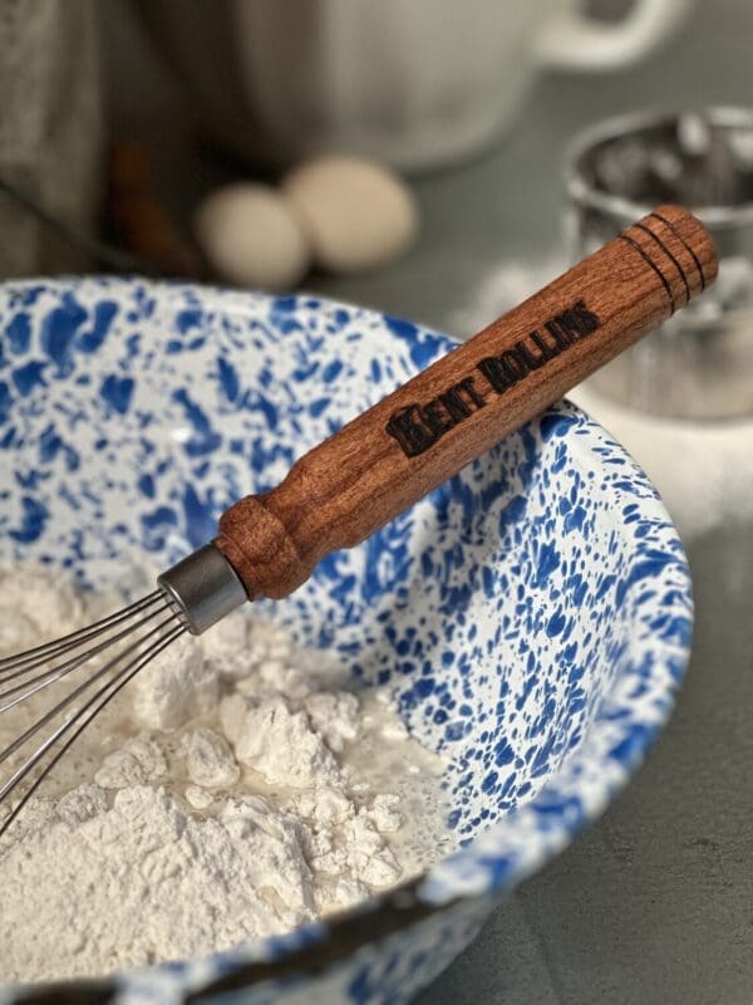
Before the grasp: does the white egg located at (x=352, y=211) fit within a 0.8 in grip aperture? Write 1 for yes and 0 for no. 0
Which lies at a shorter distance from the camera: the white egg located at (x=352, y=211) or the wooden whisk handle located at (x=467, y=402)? That's the wooden whisk handle.
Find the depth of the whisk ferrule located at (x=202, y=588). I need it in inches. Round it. Maybe 20 in.
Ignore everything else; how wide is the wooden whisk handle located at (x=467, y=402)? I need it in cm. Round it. About 2 cm across.
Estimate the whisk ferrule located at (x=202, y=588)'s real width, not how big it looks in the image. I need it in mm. It measures about 21 mm.
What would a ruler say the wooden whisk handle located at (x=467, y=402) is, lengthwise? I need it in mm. I'd say 136 mm.
